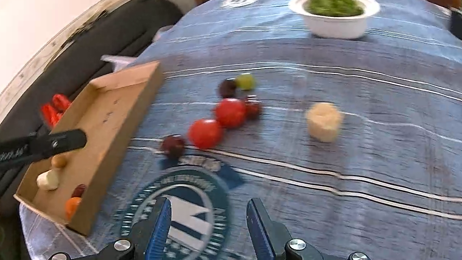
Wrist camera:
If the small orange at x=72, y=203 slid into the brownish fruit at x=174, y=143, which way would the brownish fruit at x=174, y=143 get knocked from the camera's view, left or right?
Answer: right
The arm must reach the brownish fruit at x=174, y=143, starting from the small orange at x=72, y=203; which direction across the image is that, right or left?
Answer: right
